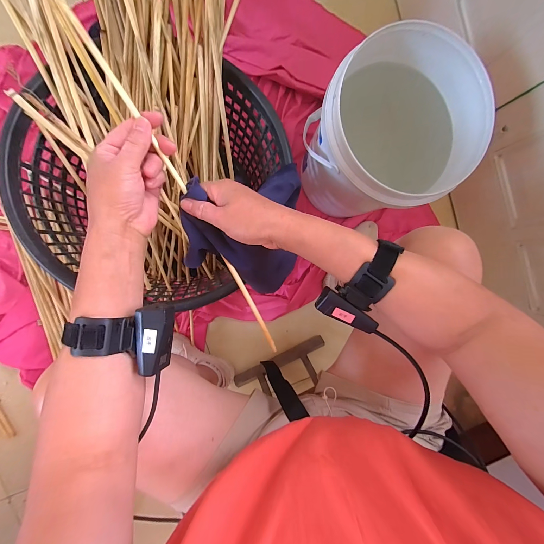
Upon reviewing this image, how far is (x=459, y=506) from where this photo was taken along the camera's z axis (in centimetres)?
16.7

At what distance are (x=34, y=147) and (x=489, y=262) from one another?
1072mm

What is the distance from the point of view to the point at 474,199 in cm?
68.4

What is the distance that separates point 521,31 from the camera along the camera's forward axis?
1.695 ft

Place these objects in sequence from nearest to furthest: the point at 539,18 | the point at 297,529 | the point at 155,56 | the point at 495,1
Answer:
the point at 297,529
the point at 155,56
the point at 539,18
the point at 495,1

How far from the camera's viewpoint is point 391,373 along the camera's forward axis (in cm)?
36.3

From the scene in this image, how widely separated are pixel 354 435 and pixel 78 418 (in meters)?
0.261

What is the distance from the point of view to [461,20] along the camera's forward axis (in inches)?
23.86

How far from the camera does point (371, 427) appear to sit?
0.265 m

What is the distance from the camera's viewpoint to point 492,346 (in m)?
0.217

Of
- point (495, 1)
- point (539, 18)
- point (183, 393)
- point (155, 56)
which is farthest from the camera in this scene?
point (495, 1)

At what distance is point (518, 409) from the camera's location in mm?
180

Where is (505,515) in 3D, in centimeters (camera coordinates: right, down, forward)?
(13.8, 14.4, 15.2)

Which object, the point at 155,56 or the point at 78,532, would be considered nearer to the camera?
the point at 78,532

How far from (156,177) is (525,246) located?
806mm

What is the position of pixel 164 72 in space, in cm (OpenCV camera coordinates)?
(-19.5, -36.2, 46.4)

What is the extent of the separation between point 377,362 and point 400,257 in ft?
0.631

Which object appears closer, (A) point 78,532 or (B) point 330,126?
(A) point 78,532

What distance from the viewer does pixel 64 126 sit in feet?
1.257

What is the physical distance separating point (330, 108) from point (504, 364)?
0.426 metres

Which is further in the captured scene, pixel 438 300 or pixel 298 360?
pixel 298 360

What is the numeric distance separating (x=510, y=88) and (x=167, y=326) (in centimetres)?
82.1

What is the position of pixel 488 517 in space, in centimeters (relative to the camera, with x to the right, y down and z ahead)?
(13.1, 14.9, 15.5)
